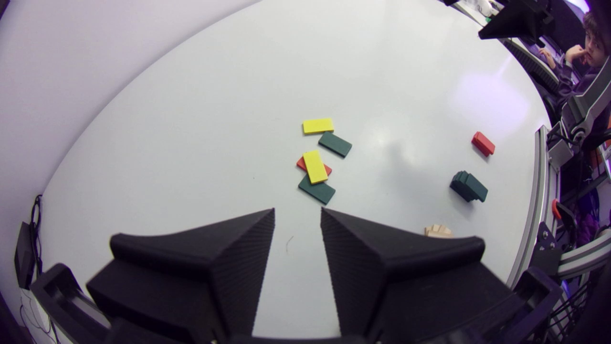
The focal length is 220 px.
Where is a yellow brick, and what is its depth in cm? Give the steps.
Pixel: (315, 166)
Endpoints: (310, 151), (320, 182)
Apparent span = sqrt((320 - 310)^2 + (182 - 151)^2) = 33 px
Physical span ≈ 4.1 cm
Depth = focal length * physical span / apparent span = 220 * 4.1 / 33 = 27.3 cm
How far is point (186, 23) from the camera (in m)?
0.476
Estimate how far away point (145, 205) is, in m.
0.267
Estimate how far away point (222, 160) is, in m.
0.294
